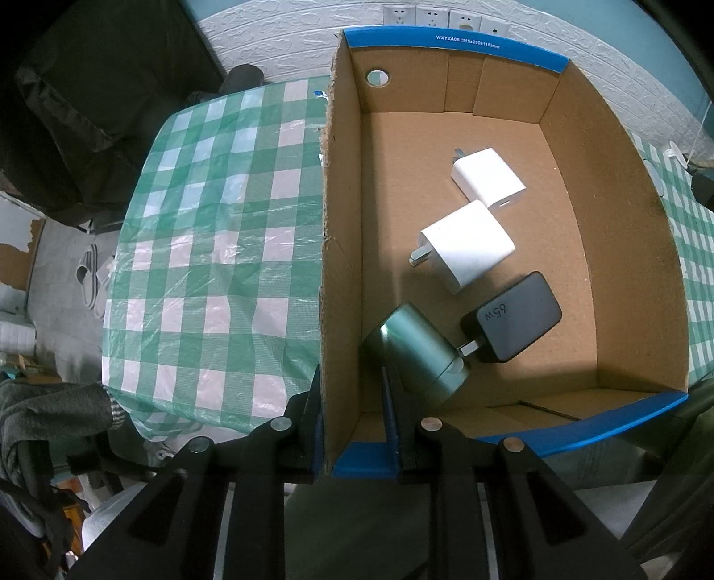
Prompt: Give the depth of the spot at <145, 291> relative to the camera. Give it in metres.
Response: 0.320

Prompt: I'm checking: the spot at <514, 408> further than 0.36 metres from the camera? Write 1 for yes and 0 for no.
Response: 0

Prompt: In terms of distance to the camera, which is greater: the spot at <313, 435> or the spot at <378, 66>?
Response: spot at <378, 66>

